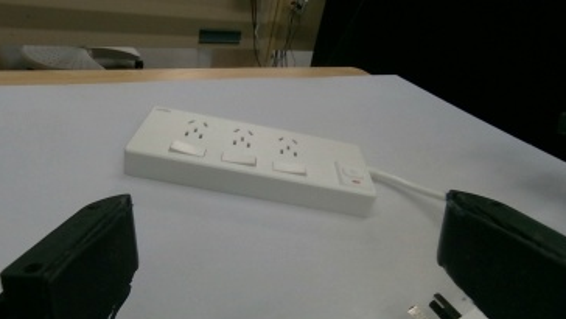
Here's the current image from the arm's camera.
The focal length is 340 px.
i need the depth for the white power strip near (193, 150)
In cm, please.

Somewhere near 28.8 centimetres.

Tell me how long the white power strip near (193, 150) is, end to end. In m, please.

It's about 0.212 metres long.

